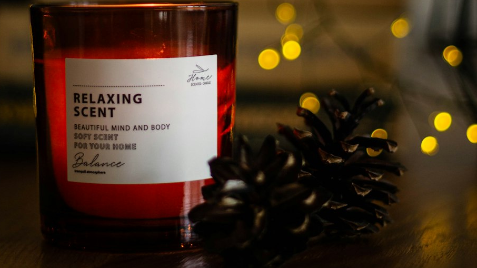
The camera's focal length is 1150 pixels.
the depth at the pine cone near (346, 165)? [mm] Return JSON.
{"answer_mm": 442}
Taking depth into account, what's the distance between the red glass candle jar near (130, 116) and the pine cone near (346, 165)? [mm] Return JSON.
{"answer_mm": 86}
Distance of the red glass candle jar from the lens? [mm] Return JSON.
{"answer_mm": 422}
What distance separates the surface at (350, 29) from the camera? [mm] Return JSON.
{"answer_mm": 656}
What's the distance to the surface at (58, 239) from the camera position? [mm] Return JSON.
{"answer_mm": 434}
